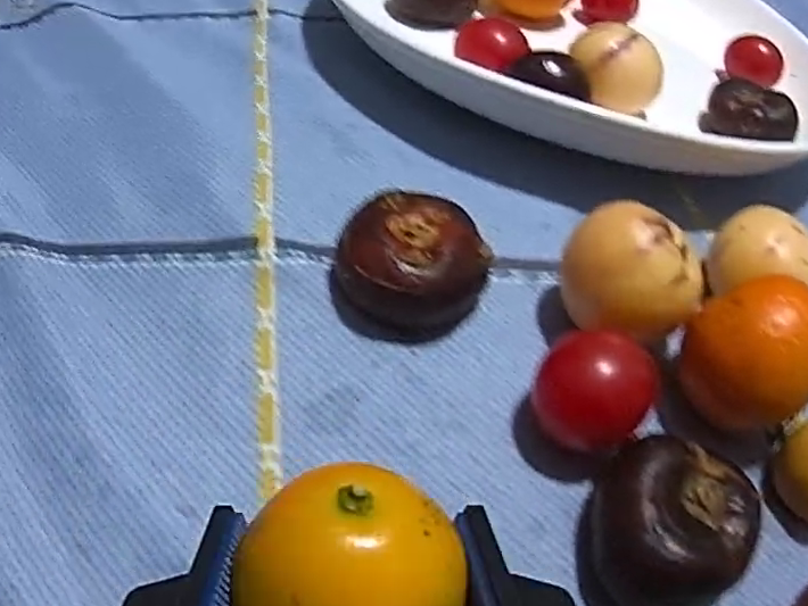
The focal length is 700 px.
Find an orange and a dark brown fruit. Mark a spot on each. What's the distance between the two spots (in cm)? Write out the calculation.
Orange: at (757, 353), depth ≈ 14.9 cm
Dark brown fruit: at (410, 266), depth ≈ 17.7 cm
Difference across the image ≈ 8.6 cm
Depth difference = 17.7 − 14.9 = 2.8 cm
Distance = √(difference across the image² + depth difference²) = √(8.6² + 2.8²) = 9.0 cm
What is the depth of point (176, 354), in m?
0.182
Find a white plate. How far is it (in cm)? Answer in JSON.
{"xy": [694, 9], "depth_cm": 33.1}
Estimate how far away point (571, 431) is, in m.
0.155
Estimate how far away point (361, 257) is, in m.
0.179
